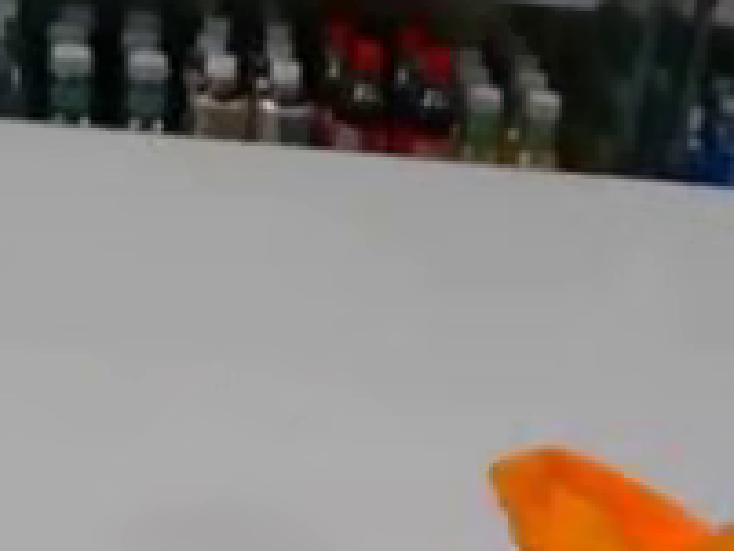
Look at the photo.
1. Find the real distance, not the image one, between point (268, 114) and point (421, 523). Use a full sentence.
The segment joining point (268, 114) and point (421, 523) has a length of 0.97 m.
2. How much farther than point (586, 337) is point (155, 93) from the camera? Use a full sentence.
Taking point (586, 337) as the reference, point (155, 93) is farther away by 0.82 m.
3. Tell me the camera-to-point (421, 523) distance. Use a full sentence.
Seen from the camera, point (421, 523) lies at a depth of 0.36 m.
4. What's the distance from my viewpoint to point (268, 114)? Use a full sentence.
In this image, the depth of point (268, 114) is roughly 1.30 m.
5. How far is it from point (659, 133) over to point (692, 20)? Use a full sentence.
distance from point (659, 133) to point (692, 20) is roughly 0.12 m
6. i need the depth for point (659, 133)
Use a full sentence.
From where the picture was taken, point (659, 133) is about 1.27 m away.
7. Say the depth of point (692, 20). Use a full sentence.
From where the picture was taken, point (692, 20) is about 1.22 m away.
